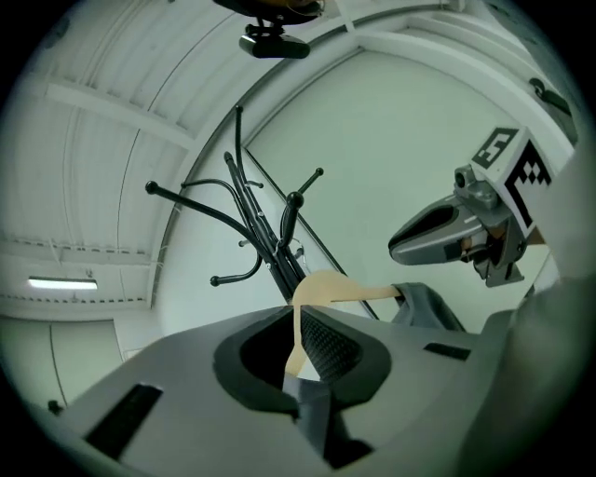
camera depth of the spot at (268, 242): 10 inches
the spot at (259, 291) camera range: 29 inches
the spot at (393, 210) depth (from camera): 23 inches
